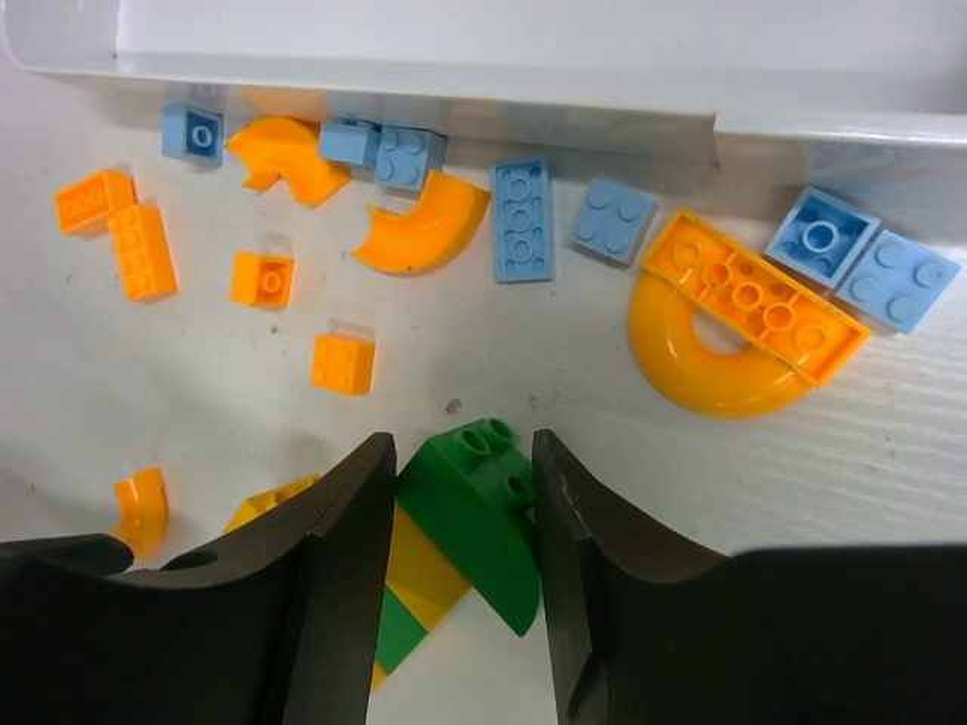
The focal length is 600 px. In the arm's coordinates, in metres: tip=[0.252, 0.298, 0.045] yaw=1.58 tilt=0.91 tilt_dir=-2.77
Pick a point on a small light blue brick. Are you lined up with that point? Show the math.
Small light blue brick: pixel (898, 280)
Going straight down, the gripper lands at: (465, 443)
Gap right in the picture ≈ 0.092 m
Gap up in the picture ≈ 0.037 m
Picture right, in the arm's axes = (cos(yaw), sin(yaw)) = (cos(1.58), sin(1.58)) = (-0.009, 1.000)
Picture up, in the arm's axes = (-sin(yaw), cos(yaw)) = (-1.000, -0.009)
Move = gap right * picture right + gap up * picture up = 0.092 * (-0.009, 1.000) + 0.037 * (-1.000, -0.009) = (-0.038, 0.092) m
Target = tip + move = (0.252, 0.298) + (-0.038, 0.092) = (0.214, 0.390) m
Distance to move = sqrt((-0.038)^2 + 0.092^2) = 0.100 m
Lined up (within 0.02 m)? 0.100 >= 0.02, so no
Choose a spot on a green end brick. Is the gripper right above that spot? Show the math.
Green end brick: pixel (464, 487)
Going straight down, the gripper lands at: (465, 443)
Gap right in the picture ≈ 0.006 m
Gap up in the picture ≈ -0.007 m
Picture right, in the arm's axes = (cos(yaw), sin(yaw)) = (cos(1.58), sin(1.58)) = (-0.009, 1.000)
Picture up, in the arm's axes = (-sin(yaw), cos(yaw)) = (-1.000, -0.009)
Move = gap right * picture right + gap up * picture up = 0.006 * (-0.009, 1.000) + (-0.007) * (-1.000, -0.009) = (0.007, 0.006) m
Target = tip + move = (0.252, 0.298) + (0.007, 0.006) = (0.259, 0.304) m
Distance to move = sqrt(0.007^2 + 0.006^2) = 0.009 m
Lined up (within 0.02 m)? 0.009 < 0.02, so yes
